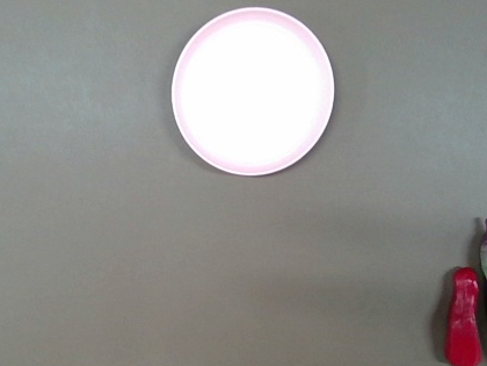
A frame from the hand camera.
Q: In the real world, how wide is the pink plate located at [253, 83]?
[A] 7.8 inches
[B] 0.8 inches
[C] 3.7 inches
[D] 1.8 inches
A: A
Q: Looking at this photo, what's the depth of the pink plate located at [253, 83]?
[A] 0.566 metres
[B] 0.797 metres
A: A
